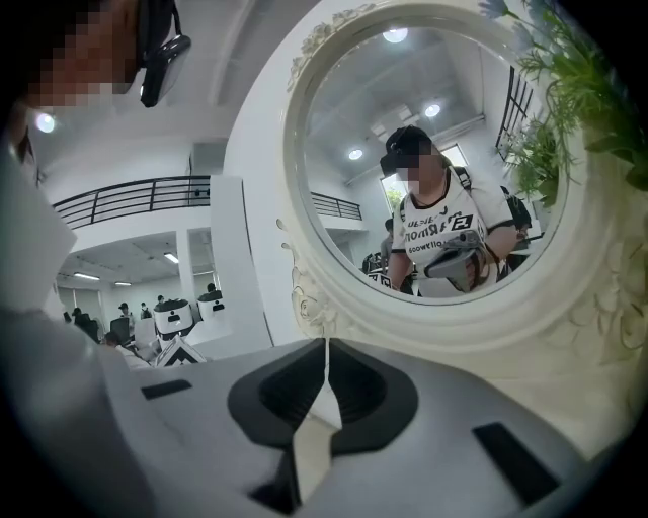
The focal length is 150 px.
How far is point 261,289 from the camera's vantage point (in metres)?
0.97

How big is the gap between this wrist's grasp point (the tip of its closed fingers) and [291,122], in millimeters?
450

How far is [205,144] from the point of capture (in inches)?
116.34

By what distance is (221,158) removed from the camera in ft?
10.71

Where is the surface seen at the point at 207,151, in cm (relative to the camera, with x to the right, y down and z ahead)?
(-332.4, -310.6, 303.7)

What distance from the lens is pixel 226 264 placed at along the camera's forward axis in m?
0.91

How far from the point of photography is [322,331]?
300 mm

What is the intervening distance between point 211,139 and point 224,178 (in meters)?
4.00

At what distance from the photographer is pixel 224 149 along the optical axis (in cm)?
325.2

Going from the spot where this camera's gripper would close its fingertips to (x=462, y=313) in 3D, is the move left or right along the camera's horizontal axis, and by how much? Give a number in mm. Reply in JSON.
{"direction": "right", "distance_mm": 144}

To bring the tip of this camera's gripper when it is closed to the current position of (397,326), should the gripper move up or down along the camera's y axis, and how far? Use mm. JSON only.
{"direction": "down", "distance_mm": 25}

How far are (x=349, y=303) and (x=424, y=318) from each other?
104 mm

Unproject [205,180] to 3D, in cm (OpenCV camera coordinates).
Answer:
(-286.8, -194.2, 279.0)

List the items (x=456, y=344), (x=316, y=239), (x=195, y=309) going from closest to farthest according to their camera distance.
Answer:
(x=456, y=344)
(x=316, y=239)
(x=195, y=309)

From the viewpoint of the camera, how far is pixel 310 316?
0.30 metres

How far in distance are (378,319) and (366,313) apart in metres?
0.02

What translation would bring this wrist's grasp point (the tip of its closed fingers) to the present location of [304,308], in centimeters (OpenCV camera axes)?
(-4.1, 4.3, 20.8)

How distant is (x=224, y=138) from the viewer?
296.5cm

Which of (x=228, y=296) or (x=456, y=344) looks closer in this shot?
(x=456, y=344)

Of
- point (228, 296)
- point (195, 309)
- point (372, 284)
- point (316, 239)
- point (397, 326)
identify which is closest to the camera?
point (397, 326)

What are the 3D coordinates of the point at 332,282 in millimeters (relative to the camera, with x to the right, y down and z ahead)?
(9, 32, 242)

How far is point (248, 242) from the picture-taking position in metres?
1.02

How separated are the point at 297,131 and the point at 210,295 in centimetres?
248.5

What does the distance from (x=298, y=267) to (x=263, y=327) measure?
0.90 meters

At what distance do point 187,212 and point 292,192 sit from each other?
339.6cm

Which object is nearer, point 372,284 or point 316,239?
point 372,284

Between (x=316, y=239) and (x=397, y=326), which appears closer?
(x=397, y=326)
